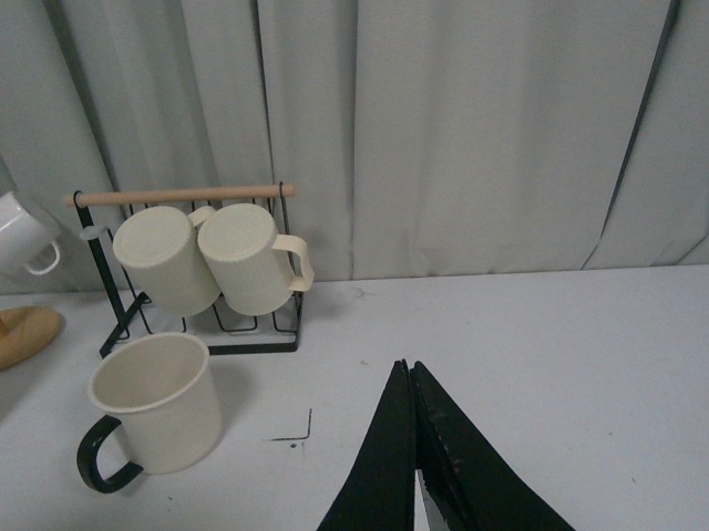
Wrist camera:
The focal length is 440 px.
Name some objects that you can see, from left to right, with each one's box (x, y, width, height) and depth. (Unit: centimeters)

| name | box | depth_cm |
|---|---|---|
| glossy white mug | [0, 191, 61, 84] | 47.5 |
| grey curtain | [0, 0, 709, 292] | 50.7 |
| black wire dish rack | [64, 183, 240, 174] | 53.5 |
| glossy white mug | [76, 333, 147, 160] | 42.6 |
| white mug black handle | [76, 415, 67, 78] | 31.6 |
| glossy white mug | [113, 206, 107, 110] | 41.2 |
| glossy white mug | [197, 204, 117, 111] | 41.3 |

